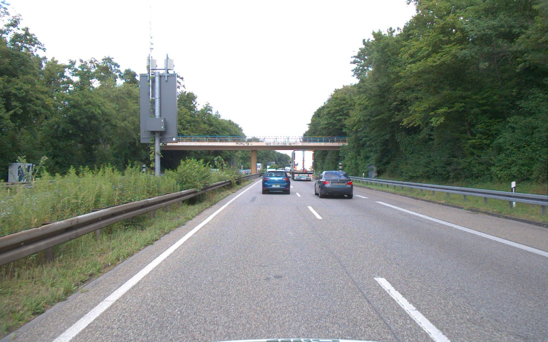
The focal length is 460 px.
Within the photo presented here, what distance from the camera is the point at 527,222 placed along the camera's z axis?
48.1 ft

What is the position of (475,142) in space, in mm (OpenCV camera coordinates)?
(11386, -1448, 26711)

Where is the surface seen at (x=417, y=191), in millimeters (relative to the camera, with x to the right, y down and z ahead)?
(8286, 1336, 27373)

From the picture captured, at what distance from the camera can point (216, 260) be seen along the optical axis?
7.77 meters

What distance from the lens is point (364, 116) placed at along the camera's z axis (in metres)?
43.4

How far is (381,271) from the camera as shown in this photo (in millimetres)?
6955

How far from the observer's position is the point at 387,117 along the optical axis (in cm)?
4085

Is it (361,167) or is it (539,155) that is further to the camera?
(361,167)

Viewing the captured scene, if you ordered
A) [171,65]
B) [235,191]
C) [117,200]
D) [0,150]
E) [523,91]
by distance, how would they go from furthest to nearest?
[0,150]
[235,191]
[523,91]
[171,65]
[117,200]

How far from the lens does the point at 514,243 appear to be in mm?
10060

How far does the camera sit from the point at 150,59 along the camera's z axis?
53.4 feet

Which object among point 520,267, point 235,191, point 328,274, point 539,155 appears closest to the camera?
point 328,274

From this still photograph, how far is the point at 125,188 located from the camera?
13039 mm

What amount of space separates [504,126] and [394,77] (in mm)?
10261

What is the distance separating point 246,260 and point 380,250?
275cm

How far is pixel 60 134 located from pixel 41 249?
39.9 metres

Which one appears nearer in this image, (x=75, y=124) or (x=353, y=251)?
(x=353, y=251)

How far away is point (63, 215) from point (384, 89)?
3635 cm

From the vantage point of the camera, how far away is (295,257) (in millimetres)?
8043

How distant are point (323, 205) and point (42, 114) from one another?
22.3 m

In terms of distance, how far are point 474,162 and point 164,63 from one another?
750 inches

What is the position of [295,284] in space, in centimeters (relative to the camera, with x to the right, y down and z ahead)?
(22, 149, 618)

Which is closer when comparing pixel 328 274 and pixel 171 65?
pixel 328 274
